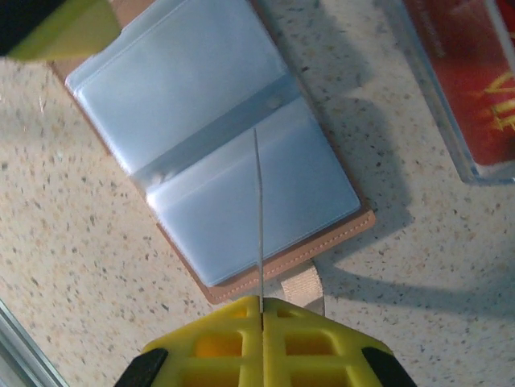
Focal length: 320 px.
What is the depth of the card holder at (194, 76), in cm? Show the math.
Actual span ≈ 9.6 cm
Edges: (133, 179), (297, 80)
Span in the image = √((297 − 133)² + (179 − 80)²) = 192 px
Distance = focal length × actual span / span in the image = 320 × 9.6 / 192 = 16.0 cm
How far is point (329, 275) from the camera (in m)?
0.18
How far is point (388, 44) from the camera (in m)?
0.15
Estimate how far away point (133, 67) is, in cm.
15.1
